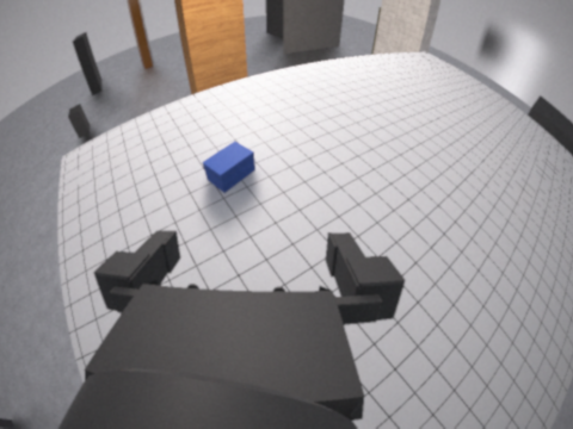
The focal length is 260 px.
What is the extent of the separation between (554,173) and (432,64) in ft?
1.753

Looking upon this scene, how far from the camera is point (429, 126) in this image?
0.419m

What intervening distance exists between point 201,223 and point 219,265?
58 millimetres

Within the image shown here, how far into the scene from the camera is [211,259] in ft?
0.827

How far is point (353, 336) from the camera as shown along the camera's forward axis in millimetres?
208

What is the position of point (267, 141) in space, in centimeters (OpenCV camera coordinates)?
(-2.7, -10.8, 36.7)

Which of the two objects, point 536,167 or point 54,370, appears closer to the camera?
point 536,167

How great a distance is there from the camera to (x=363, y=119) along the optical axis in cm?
41.4

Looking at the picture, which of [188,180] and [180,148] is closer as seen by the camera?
[188,180]

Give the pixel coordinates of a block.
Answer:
(229, 166)

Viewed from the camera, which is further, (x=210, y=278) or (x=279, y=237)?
(x=279, y=237)

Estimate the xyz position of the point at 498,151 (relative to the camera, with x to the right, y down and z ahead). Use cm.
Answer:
(43.8, -12.9, 39.6)

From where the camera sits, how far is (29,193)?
3.755 feet

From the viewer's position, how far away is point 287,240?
0.880 feet

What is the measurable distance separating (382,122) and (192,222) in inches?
13.85

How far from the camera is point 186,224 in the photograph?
27.6 cm

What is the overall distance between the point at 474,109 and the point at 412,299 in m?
0.577

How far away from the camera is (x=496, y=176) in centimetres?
34.8
